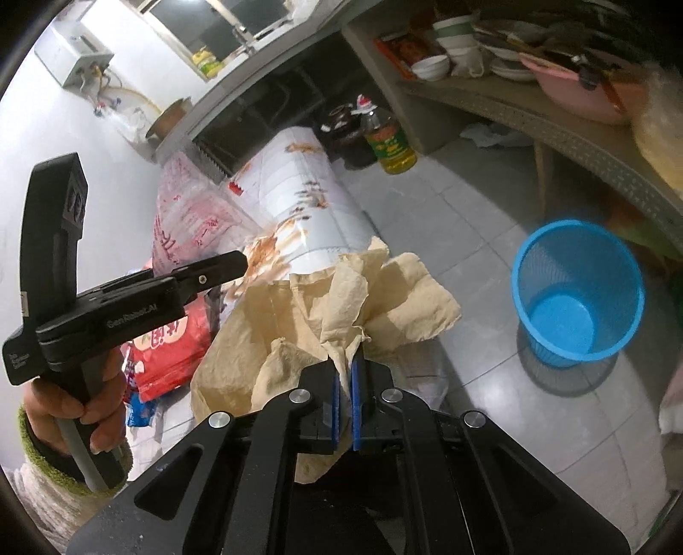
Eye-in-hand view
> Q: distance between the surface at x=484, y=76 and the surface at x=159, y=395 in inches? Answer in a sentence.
From the surface at x=484, y=76 to the surface at x=159, y=395 it is 37.0 inches.
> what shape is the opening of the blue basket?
round
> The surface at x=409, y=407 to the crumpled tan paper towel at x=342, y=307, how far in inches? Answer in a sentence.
As the crow flies, the surface at x=409, y=407 to the crumpled tan paper towel at x=342, y=307 is 2.2 inches.
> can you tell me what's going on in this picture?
a gripper is holding a crumpled tan cloth or paper in a cluttered kitchen, while a hand on the left holds another black gripper device.
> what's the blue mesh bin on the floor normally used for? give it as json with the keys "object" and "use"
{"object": "blue mesh bin", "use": "holding trash"}
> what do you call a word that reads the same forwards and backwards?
a palindrome
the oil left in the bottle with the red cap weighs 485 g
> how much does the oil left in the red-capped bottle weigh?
485 g
